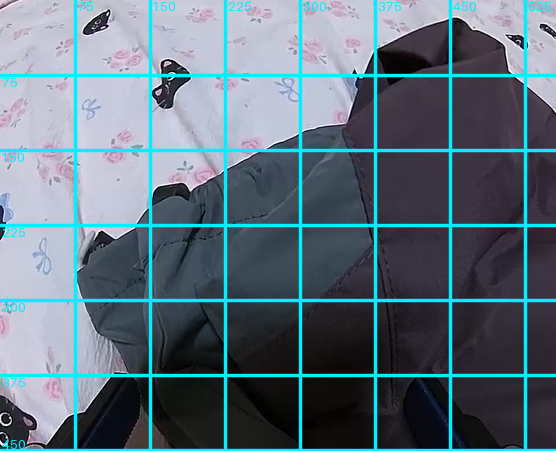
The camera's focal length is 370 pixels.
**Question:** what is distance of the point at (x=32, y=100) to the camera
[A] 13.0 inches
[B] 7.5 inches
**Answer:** B

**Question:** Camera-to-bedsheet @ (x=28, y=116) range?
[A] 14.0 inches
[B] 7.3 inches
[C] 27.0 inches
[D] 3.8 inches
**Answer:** B

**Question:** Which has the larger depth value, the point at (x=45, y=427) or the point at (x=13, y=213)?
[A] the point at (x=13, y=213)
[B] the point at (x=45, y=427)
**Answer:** A

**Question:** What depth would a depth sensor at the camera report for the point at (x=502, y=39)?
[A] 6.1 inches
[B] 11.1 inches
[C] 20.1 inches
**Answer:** B

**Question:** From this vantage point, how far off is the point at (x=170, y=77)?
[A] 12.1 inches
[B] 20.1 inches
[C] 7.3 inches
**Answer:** C

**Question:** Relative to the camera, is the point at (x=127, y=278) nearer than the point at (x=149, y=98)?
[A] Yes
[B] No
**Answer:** A

